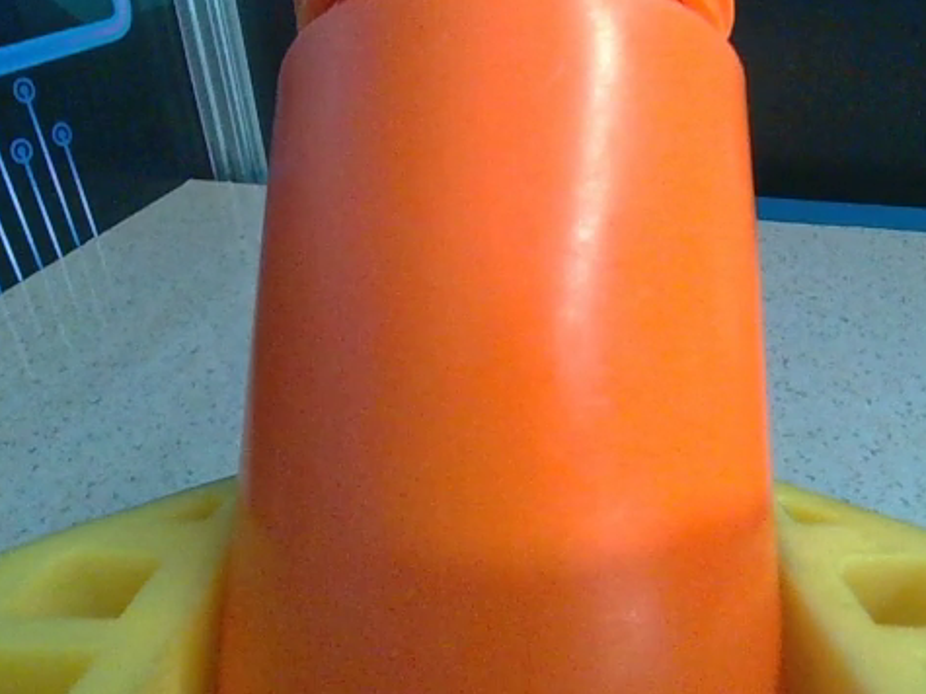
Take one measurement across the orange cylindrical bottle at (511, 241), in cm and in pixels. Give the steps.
Real size: about 4.6 cm
Endpoints: (266, 241), (753, 241)
Apparent size = 753 - 266 = 487 px
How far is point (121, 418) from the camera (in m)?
0.394
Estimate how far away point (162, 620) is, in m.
0.059
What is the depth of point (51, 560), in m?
0.067
